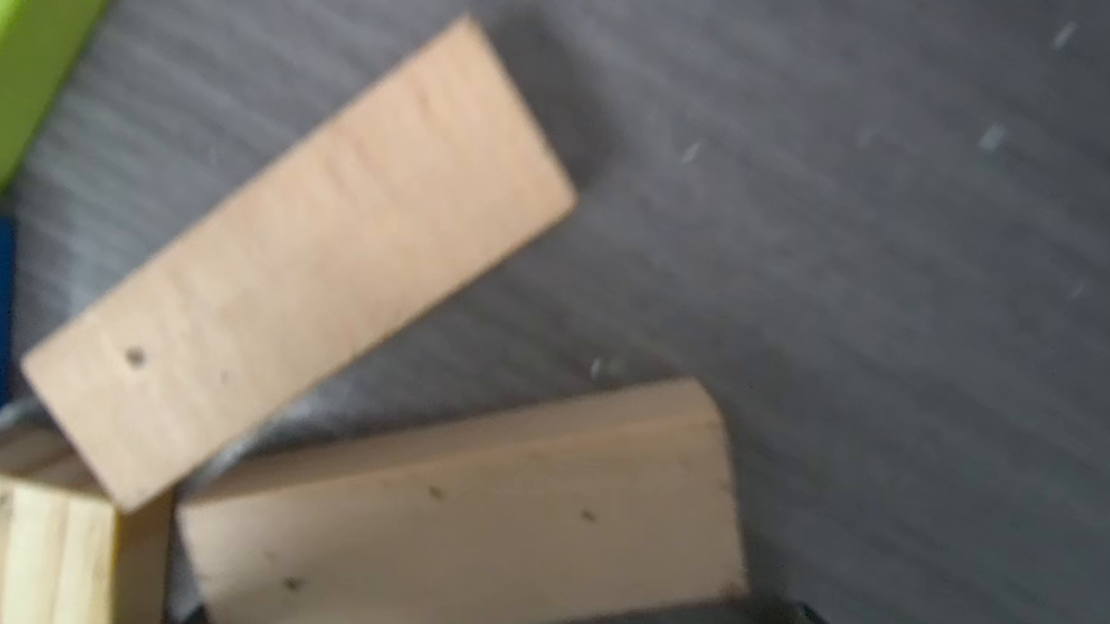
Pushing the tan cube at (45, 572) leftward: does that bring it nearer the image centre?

no

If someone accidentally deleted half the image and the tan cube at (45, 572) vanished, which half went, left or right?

left

